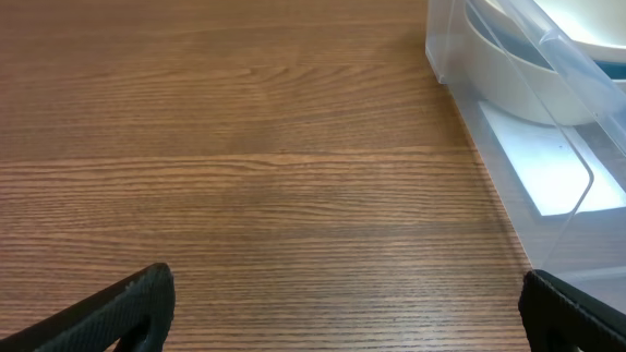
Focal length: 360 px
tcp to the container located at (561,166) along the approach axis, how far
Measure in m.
0.174 meters
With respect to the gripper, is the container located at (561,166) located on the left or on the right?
right
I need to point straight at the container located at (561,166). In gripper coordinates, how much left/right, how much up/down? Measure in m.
0.165 meters right; 0.056 meters down
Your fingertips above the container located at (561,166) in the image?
no
